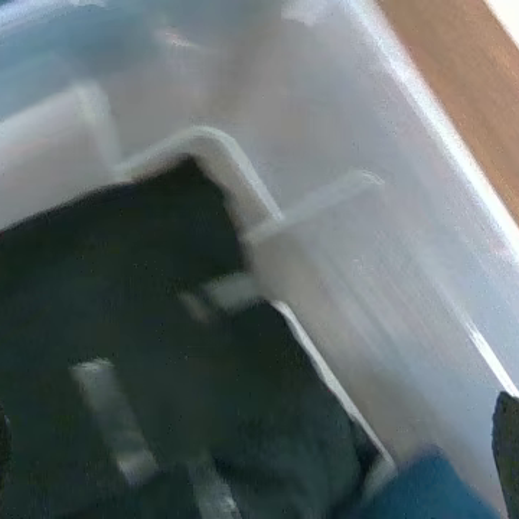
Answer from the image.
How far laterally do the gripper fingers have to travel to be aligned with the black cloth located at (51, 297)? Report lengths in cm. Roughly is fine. Left 7 cm
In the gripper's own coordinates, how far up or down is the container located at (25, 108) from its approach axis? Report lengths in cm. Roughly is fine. Up 5 cm
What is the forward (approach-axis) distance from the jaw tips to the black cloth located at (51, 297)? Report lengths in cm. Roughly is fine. 9 cm
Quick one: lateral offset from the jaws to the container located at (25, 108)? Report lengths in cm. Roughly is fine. Left 8 cm
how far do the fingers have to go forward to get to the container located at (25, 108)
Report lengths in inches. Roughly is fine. 4 in
